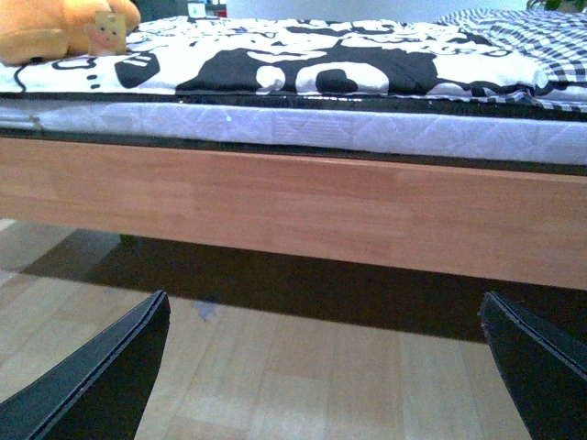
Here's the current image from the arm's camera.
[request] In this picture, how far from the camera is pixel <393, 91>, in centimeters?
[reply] Approximately 50.3 cm.
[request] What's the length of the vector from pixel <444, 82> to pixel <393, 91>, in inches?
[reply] Close to 2.7 in.
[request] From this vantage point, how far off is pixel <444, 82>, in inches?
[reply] Pixel <444, 82> sits about 19.2 in away.
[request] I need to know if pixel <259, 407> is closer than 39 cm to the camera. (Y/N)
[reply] N
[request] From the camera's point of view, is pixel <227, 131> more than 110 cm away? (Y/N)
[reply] N
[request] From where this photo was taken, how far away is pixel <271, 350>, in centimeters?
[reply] Its depth is about 76.0 cm.
